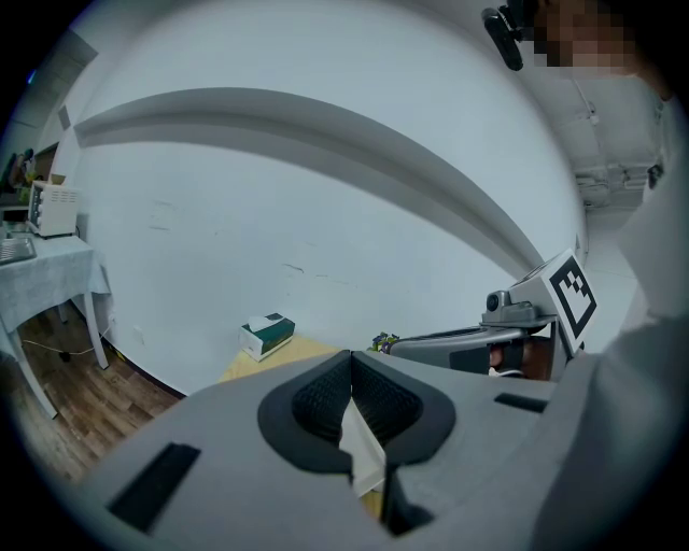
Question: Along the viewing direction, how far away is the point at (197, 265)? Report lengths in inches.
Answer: About 18.9 inches.

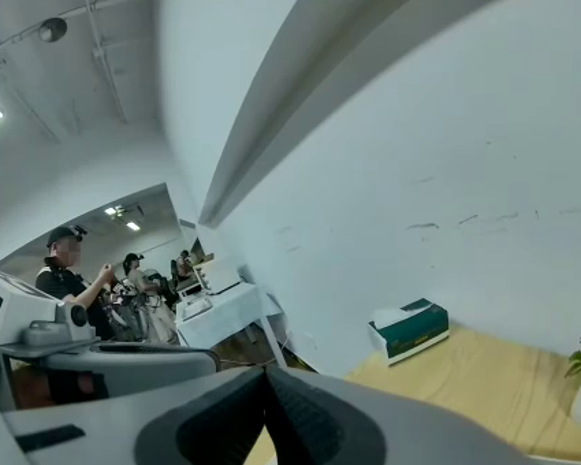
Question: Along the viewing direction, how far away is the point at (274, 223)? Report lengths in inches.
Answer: About 41.3 inches.

